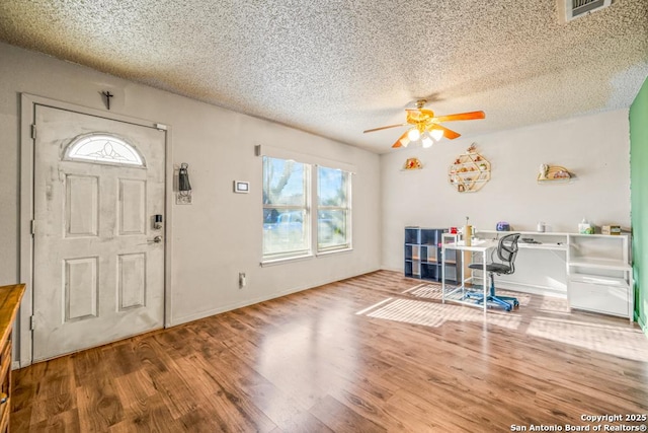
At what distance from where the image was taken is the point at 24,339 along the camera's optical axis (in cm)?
231

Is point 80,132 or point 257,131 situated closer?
point 80,132

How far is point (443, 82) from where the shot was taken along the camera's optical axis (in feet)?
9.46

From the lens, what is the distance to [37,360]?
2.38 metres

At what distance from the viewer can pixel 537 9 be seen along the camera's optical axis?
6.10 feet

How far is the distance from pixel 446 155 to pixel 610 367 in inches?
149

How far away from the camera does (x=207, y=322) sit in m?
3.26

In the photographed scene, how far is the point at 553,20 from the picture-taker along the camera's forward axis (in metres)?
1.96

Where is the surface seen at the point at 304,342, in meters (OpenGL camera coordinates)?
(-0.19, -1.22, -2.76)

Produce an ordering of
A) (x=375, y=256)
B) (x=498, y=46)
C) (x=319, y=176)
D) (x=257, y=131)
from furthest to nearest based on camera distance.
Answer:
(x=375, y=256) > (x=319, y=176) > (x=257, y=131) > (x=498, y=46)

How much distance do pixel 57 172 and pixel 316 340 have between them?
277 centimetres

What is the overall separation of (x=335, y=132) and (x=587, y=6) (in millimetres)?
3232

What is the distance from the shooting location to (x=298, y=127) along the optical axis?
4.40 metres

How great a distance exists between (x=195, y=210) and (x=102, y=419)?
209 cm

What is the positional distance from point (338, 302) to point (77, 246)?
2.96 m

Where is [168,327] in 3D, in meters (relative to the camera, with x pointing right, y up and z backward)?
(-1.70, -1.20, -3.10)

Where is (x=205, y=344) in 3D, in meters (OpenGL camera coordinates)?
(-1.14, -1.22, -2.72)

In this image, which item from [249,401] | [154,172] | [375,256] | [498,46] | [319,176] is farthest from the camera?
[375,256]

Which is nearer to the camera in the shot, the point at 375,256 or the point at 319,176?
the point at 319,176

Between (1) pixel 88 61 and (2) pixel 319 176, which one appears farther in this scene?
(2) pixel 319 176

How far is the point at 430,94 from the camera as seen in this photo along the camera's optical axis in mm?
3176

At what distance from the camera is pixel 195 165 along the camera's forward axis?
11.0 feet

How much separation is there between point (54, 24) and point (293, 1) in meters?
1.75
